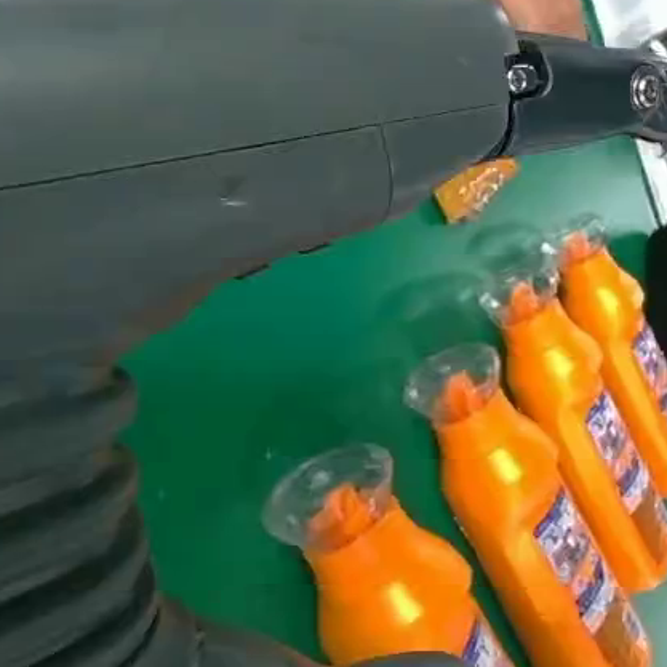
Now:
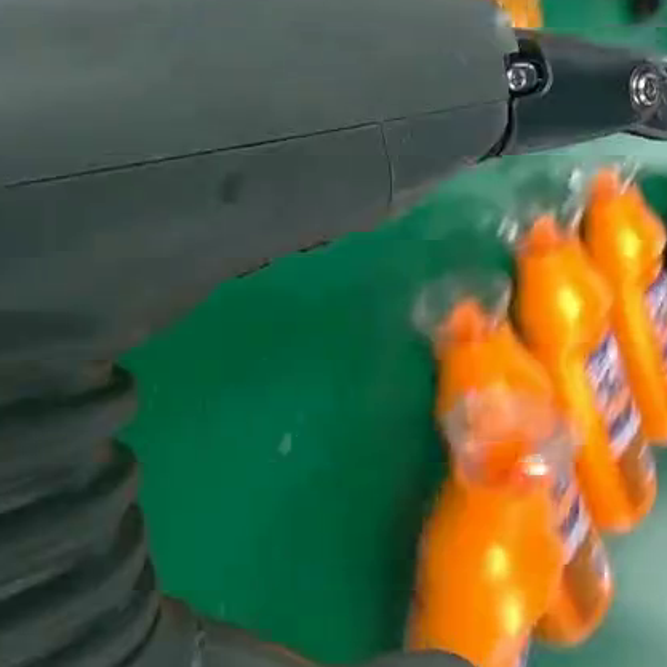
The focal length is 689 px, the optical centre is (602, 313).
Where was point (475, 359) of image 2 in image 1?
[473, 429]
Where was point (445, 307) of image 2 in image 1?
[436, 382]
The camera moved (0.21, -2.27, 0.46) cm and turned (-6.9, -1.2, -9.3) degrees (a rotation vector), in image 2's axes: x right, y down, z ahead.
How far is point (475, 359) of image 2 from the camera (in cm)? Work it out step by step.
Match in image 1: (473, 429)
Lens distortion: small
With the camera's turn undone = (473, 429) rotated by (6.9, 1.2, 9.3) degrees = (479, 324)
Parallax in y = 324 − 359 = -35 px
Pixels from centre = 324 − 313 = 11 px
Depth = (focal length × move down − pixels from centre × move ahead) / parallax = (689 × (-2.27) − 11 × 0.46) / (-35) = (-1564.03 − 5.06) / (-35) = -1569.09 / (-35) = 44.8 cm
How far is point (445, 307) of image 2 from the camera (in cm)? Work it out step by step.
Match in image 1: (436, 382)
Lens distortion: small
With the camera's turn undone = (436, 382) rotated by (6.9, 1.2, 9.3) degrees = (449, 273)
Parallax in y = 273 − 307 = -34 px
Pixels from centre = 273 − 313 = -40 px
Depth = (focal length × move down − pixels from centre × move ahead) / parallax = (689 × (-2.27) − (-40) × 0.46) / (-34) = (-1564.03 − (-18.4)) / (-34) = -1545.63 / (-34) = 45.5 cm
